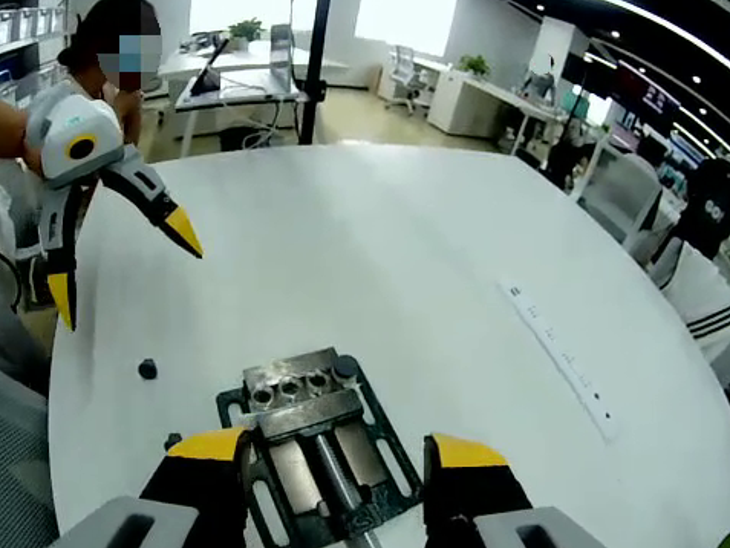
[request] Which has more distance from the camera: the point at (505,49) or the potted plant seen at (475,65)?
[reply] The point at (505,49)
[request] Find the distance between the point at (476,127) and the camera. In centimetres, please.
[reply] Approx. 358.8 cm
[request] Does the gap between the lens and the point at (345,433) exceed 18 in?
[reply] No
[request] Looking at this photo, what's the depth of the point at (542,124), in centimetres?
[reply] Approx. 334.2 cm
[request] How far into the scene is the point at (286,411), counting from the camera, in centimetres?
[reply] Approx. 21.8 cm
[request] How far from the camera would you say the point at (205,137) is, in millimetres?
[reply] Approx. 2276 mm
